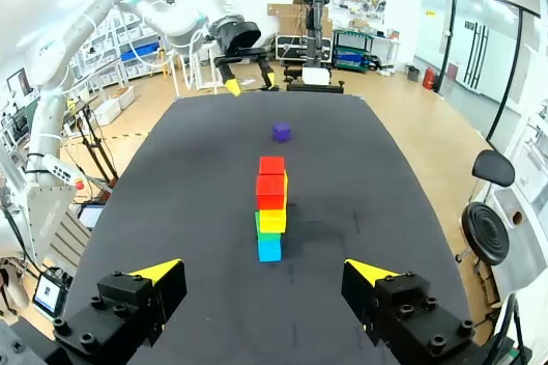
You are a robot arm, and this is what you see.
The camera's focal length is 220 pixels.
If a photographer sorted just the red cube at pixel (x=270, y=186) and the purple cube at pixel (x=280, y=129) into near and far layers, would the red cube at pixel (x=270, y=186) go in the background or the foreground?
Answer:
the foreground
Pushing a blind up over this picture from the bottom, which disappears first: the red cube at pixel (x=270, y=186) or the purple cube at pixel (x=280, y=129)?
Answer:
the red cube
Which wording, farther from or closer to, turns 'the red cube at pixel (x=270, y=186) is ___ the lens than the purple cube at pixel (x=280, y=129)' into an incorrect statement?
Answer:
farther from
